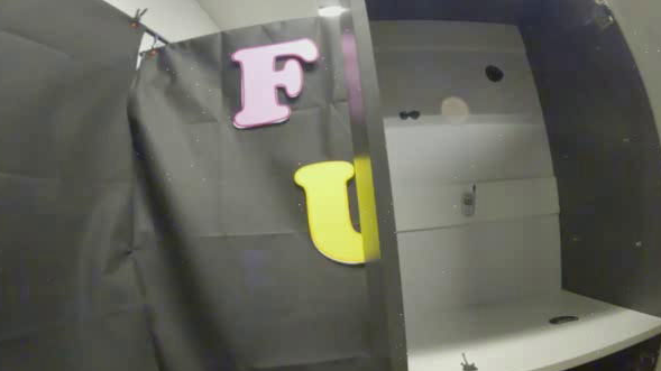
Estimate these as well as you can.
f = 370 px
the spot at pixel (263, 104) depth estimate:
1083 mm
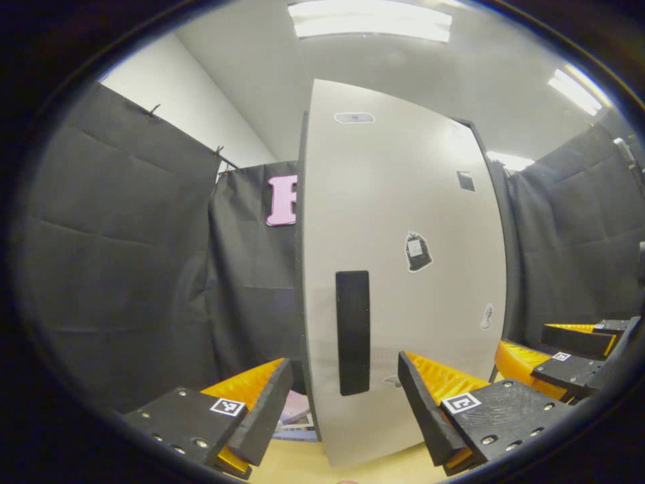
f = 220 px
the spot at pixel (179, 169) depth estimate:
889 mm
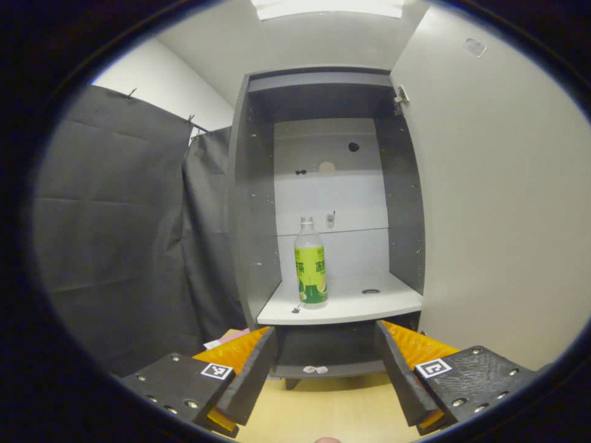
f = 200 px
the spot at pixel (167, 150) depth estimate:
963 mm
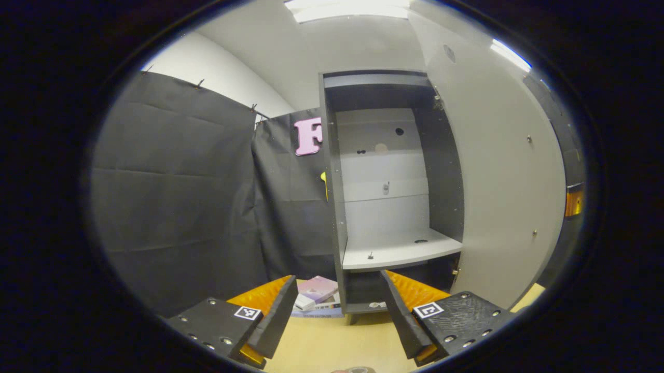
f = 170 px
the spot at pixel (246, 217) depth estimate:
992 mm
